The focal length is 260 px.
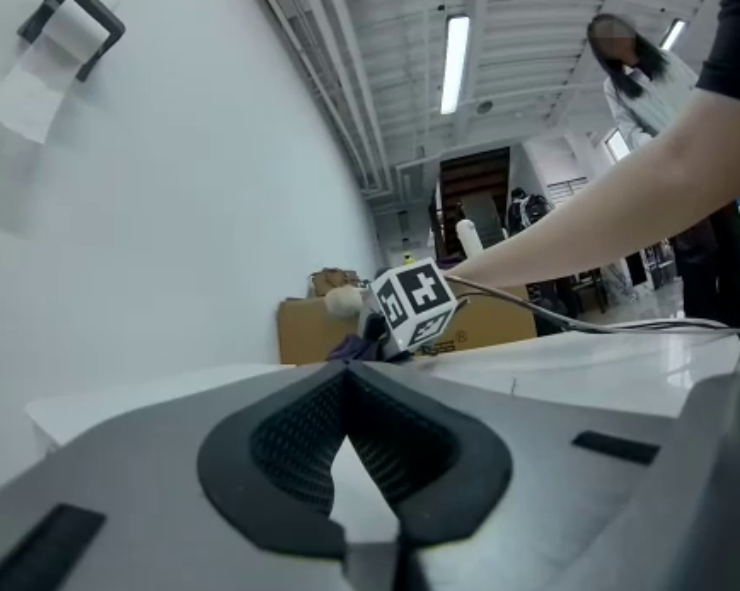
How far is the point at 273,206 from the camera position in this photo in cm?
93.1

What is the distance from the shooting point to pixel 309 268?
1.226 meters

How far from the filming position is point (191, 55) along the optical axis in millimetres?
440

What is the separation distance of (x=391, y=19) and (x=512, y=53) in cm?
123.9

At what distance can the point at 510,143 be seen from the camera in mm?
2709

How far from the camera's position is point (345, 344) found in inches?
15.96

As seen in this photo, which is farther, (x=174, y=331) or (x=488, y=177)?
(x=488, y=177)

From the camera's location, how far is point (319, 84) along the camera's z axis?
1.507 metres

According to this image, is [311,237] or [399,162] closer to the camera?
[311,237]

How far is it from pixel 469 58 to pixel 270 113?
1818mm

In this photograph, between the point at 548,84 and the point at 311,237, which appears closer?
the point at 311,237

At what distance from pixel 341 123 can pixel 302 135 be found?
2.836 feet

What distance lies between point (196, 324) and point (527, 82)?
3359mm

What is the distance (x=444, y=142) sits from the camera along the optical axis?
2717 millimetres

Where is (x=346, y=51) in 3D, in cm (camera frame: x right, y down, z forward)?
(-13.2, -175.7, 134.6)

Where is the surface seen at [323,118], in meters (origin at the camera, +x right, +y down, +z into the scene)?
(-0.389, -1.519, 1.850)

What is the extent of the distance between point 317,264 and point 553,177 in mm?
3178

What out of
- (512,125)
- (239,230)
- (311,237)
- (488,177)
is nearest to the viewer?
(239,230)

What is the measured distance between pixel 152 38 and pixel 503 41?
2.615 metres

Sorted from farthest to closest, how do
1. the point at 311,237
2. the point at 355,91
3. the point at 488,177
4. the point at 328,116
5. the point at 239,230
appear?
1. the point at 488,177
2. the point at 328,116
3. the point at 355,91
4. the point at 311,237
5. the point at 239,230

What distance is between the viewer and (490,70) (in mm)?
1768

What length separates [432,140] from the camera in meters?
2.684

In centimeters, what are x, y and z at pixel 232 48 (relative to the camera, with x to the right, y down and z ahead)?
(-53.4, -95.0, 62.9)
